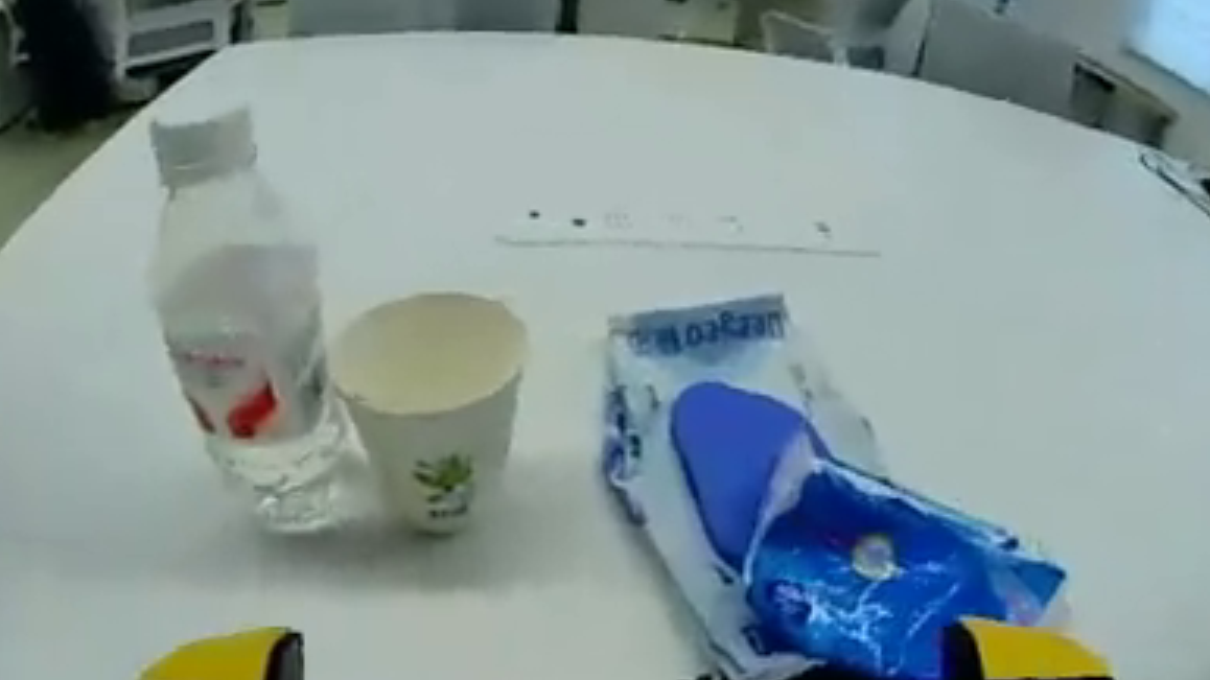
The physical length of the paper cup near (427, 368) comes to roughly 0.09m.
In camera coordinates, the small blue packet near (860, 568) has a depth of 0.23m.
